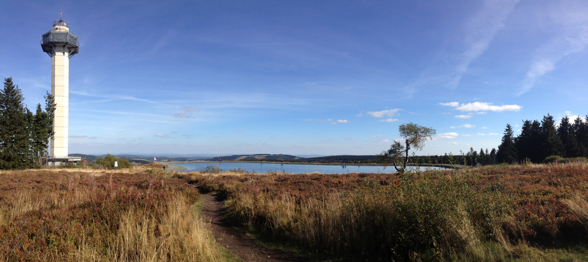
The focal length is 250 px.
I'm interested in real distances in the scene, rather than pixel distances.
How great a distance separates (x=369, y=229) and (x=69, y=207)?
7.87 m

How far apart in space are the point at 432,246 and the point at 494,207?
1893mm

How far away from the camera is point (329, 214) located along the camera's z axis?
637 cm

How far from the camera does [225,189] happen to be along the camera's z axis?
46.8 feet

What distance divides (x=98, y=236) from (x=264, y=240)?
146 inches

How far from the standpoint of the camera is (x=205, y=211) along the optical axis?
10.1 meters

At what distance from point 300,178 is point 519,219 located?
13421 mm

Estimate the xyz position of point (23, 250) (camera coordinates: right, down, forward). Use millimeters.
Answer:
(-4351, 1924, 4070)

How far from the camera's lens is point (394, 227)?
5340 millimetres

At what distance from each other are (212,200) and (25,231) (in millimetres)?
8383

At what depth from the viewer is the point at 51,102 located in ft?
145

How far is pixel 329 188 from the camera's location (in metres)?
11.7

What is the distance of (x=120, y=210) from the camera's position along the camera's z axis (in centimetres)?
651

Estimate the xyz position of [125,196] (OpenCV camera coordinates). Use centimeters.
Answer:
(-492, 192, 739)

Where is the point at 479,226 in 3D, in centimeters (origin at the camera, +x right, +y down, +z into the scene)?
(383, 197, 522)

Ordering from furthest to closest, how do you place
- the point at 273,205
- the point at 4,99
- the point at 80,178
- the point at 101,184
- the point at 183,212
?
the point at 4,99, the point at 80,178, the point at 101,184, the point at 273,205, the point at 183,212

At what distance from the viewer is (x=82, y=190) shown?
9.83 meters

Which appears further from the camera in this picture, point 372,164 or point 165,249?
point 372,164

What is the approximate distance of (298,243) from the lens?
6297mm

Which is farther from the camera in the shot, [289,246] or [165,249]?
[289,246]

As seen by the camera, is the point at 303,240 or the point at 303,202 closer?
the point at 303,240

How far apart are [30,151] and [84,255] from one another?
1794 inches

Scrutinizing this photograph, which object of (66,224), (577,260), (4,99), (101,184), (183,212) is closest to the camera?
(577,260)
